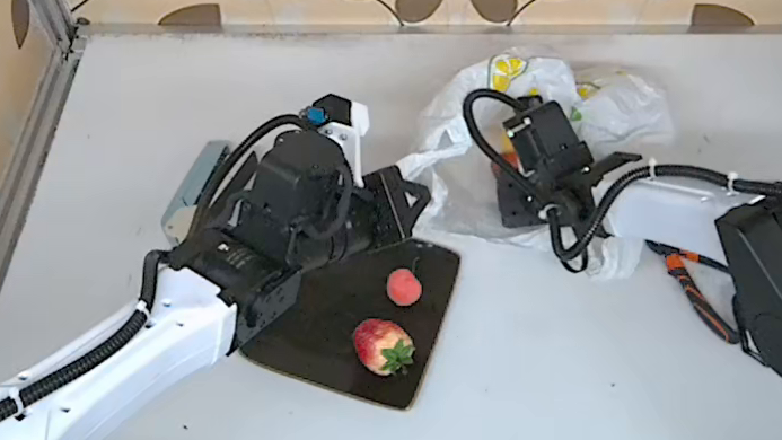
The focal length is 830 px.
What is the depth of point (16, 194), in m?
1.114
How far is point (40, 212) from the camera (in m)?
1.049
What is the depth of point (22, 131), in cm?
118.2
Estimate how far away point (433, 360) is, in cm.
90.6
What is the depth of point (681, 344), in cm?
92.7
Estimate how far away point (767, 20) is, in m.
1.249
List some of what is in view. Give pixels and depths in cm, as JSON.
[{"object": "small red fake fruit", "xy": [403, 286], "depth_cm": 92.8}, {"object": "red fake strawberry", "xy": [385, 349], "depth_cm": 86.2}]
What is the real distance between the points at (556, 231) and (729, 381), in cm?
31.6
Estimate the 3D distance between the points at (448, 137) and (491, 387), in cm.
27.9
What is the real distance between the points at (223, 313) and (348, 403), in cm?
34.9
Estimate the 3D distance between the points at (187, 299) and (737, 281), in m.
0.379
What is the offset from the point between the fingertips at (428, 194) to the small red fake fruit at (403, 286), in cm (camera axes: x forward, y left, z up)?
10.9, 2.5, -11.3
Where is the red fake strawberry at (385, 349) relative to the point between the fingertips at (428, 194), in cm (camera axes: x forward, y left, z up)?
4.2, 4.3, -16.4
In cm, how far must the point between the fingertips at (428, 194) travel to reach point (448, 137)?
6.9
